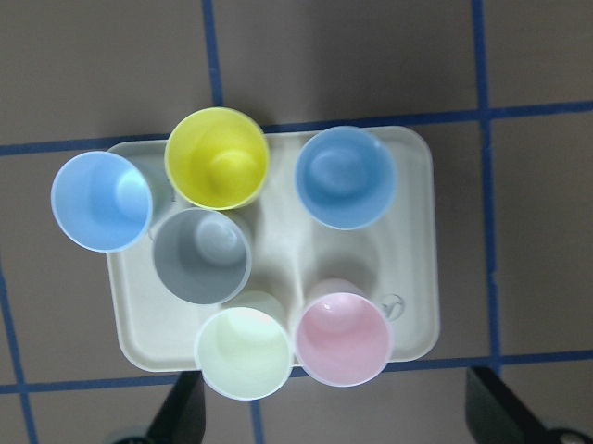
<question>Is it the case that the spot at (355, 149) lies farther from the camera than the spot at (478, 351)? Reply YES or NO.</question>
<answer>NO</answer>
<question>Is it the case that the spot at (144, 430) lies farther from the camera than the spot at (334, 147)? Reply YES or NO.</question>
<answer>YES</answer>
<question>Tell me the distance from the camera to the spot at (282, 245). (Unit: cm)</question>
<answer>40.3 centimeters</answer>
<question>the spot at (413, 255) further than 50 centimeters from cam
Reply YES or NO.</question>
<answer>NO</answer>
<question>What distance is the spot at (157, 363) from the camera at in cm?</question>
<answer>42.5 centimeters</answer>
